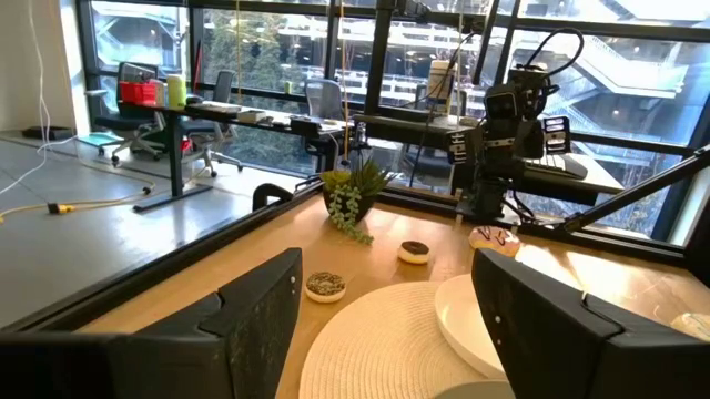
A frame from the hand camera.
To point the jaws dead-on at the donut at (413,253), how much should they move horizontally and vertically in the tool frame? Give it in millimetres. 72 mm right, 202 mm down
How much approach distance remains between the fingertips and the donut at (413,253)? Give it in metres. 0.392 m
